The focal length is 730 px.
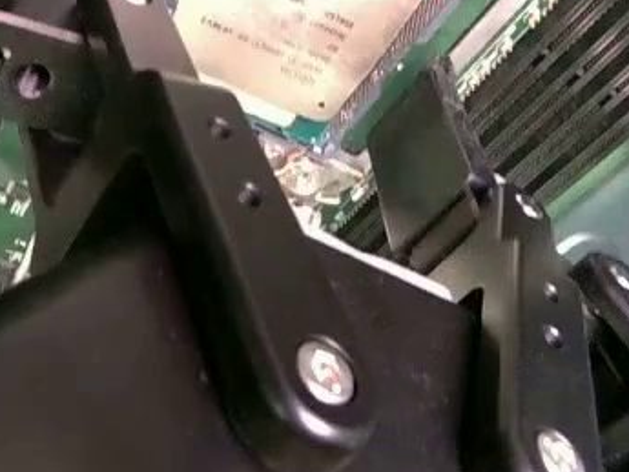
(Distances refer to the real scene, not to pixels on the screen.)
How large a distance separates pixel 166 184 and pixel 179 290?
0.045 feet

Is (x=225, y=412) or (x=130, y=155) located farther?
(x=130, y=155)

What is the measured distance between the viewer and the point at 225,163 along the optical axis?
0.09 metres

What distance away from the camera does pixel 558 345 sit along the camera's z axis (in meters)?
0.10

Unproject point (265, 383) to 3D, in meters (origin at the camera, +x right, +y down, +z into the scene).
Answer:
(-0.005, 0.013, 0.067)

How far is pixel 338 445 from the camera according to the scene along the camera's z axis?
67 mm

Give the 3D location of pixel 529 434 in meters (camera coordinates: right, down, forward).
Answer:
(0.023, 0.021, 0.082)

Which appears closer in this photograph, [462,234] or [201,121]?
[201,121]

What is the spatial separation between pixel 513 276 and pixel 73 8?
0.261 ft

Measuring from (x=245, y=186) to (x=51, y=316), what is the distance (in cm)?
2.8

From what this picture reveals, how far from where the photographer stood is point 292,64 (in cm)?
14.6

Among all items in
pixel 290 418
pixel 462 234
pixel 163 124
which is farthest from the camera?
pixel 462 234

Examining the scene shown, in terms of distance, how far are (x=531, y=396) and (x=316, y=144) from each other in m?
0.09

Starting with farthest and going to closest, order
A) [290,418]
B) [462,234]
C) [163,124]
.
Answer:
[462,234] > [163,124] > [290,418]

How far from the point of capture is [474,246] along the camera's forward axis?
120 mm

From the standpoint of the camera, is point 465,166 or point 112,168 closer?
point 112,168

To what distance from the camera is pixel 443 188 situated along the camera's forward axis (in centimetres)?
13.2

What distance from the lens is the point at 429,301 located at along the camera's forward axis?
100mm

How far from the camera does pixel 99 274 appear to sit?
7.3 cm

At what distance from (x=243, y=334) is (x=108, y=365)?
0.01 metres

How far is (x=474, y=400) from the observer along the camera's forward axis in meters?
0.09

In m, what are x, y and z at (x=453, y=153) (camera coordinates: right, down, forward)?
(0.025, -0.015, 0.134)

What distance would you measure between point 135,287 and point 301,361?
19mm
